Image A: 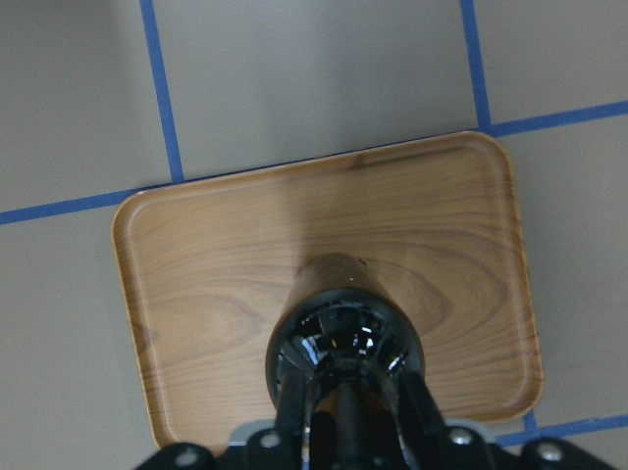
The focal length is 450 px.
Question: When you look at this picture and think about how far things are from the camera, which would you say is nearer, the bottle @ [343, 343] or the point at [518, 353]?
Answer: The bottle @ [343, 343].

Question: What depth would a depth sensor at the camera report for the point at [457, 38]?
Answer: 35 cm.

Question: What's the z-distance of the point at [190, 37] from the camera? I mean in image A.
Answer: 36 cm.

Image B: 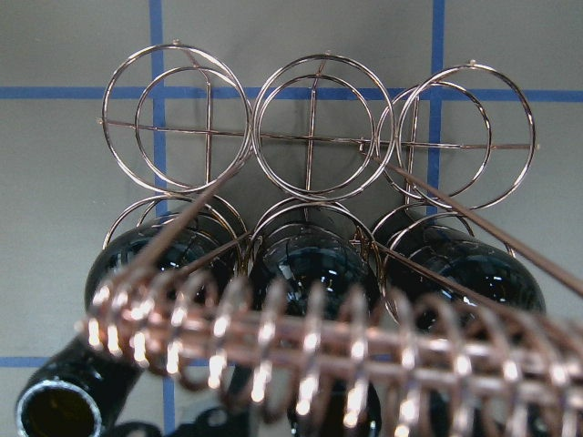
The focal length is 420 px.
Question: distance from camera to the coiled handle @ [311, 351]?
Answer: 12 cm.

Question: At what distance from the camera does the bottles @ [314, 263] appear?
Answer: 21 cm.

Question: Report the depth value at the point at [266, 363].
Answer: 12 cm.

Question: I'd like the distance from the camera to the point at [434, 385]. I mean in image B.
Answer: 11 cm.

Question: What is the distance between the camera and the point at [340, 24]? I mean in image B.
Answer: 35 cm.

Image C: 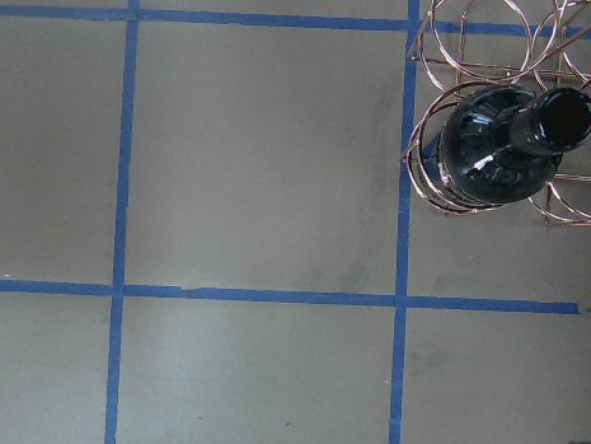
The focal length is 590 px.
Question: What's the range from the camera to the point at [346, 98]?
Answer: 51 cm.

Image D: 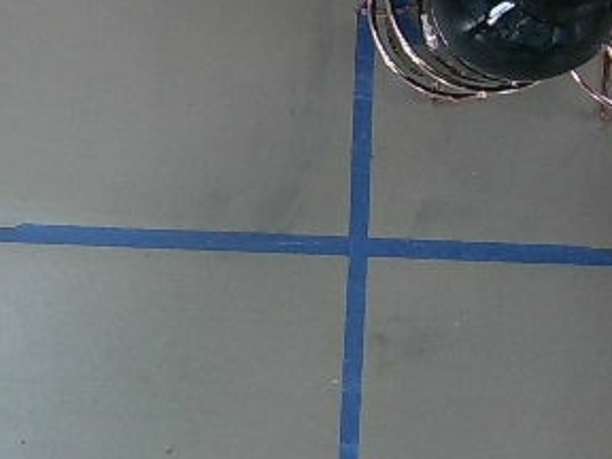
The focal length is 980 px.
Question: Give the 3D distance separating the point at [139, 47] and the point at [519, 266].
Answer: 23 cm.

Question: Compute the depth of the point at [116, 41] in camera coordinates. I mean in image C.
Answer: 53 cm.

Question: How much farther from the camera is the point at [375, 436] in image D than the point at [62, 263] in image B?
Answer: 15 cm.

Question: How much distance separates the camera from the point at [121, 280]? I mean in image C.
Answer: 52 cm.

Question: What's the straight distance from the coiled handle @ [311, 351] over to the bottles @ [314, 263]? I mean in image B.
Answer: 9 cm.

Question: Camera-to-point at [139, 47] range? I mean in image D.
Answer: 50 cm.

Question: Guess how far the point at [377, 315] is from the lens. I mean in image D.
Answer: 51 cm.

